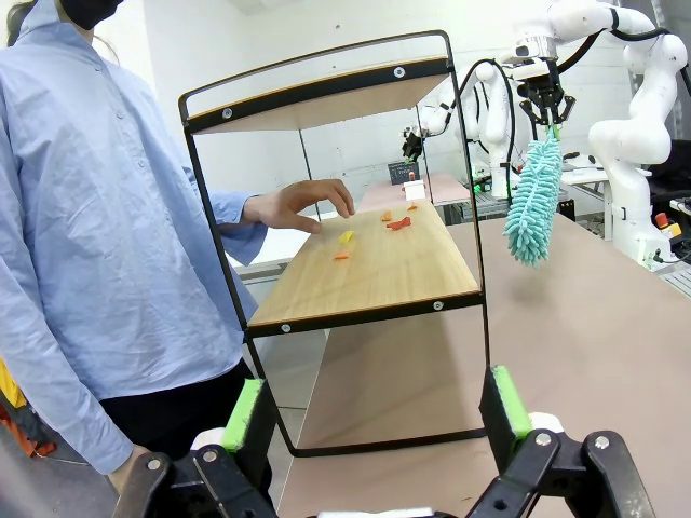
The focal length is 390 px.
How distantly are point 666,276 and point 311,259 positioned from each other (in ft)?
2.946

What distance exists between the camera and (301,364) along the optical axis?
209.1 centimetres

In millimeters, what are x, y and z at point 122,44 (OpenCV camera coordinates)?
(-1184, -1200, 1496)

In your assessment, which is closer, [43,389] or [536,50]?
[43,389]

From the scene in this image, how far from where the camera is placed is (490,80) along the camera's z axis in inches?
65.67

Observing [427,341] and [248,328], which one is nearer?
[248,328]

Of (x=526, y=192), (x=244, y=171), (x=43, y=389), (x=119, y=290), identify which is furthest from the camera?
(x=244, y=171)

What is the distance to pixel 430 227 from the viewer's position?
0.491 m

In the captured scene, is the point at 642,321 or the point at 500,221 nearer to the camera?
the point at 642,321

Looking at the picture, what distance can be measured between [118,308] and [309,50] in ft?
11.001

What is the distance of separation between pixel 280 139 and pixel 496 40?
85.76 inches

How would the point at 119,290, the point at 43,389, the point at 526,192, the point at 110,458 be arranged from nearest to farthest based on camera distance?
the point at 43,389
the point at 110,458
the point at 119,290
the point at 526,192

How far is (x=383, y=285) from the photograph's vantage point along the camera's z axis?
1.135 feet

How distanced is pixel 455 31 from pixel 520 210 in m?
3.183

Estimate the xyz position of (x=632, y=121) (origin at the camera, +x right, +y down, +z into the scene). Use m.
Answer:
(0.673, -0.380, 0.718)

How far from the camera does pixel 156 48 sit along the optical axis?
5.276 ft

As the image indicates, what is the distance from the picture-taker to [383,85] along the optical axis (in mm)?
251

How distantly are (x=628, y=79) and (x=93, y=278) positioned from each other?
14.348 ft

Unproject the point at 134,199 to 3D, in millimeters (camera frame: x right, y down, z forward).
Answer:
(-277, -101, 433)

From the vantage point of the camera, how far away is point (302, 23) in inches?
116.15

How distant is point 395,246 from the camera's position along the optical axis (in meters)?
0.447

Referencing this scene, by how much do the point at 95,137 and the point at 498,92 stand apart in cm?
181.4

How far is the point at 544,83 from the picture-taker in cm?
63.9
